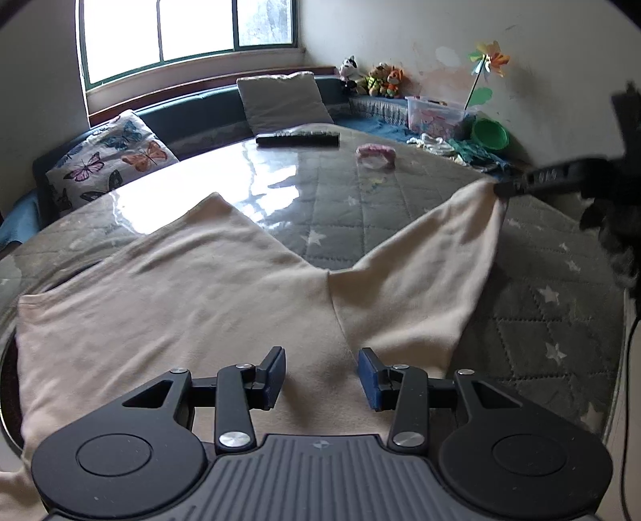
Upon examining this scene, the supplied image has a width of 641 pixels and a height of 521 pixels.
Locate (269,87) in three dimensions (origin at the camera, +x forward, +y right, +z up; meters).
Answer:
(1.607, -0.340, 1.254)

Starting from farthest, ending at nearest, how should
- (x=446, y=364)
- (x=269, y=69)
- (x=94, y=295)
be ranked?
1. (x=269, y=69)
2. (x=94, y=295)
3. (x=446, y=364)

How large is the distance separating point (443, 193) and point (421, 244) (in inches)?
6.59

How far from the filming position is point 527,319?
19.7 cm

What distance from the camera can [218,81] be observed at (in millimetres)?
1790

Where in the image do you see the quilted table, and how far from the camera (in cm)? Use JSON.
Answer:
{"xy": [401, 209], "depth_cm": 32.3}

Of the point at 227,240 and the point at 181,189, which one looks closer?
the point at 227,240

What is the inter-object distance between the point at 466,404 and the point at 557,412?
14.1 centimetres

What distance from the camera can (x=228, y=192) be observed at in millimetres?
366

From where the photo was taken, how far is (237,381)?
0.091 meters

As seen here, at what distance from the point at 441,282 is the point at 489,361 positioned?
65 millimetres

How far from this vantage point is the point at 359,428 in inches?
5.56

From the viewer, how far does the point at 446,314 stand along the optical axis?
0.179 m

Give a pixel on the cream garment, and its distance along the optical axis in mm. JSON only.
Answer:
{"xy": [192, 305], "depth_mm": 212}

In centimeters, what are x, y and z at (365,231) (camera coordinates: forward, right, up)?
(28.7, 4.3, 4.8)

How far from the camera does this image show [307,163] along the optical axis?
0.440 m

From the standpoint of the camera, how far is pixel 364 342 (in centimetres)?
17.6

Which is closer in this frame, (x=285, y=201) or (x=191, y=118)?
(x=285, y=201)

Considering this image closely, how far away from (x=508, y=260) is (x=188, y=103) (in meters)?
1.841
